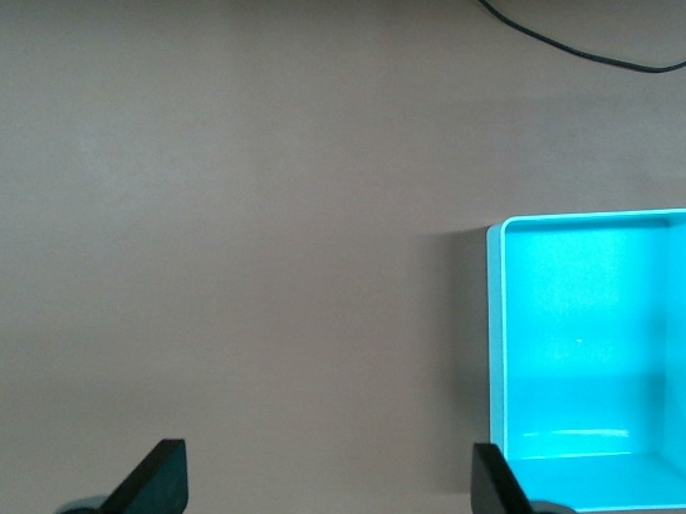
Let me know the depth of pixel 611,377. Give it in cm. 58.9 cm
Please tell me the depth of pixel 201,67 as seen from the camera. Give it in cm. 58.6 cm
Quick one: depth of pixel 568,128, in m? 0.569 m
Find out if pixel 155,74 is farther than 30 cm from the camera yep
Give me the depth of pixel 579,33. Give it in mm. 560 mm
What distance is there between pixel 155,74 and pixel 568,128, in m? 0.494 m
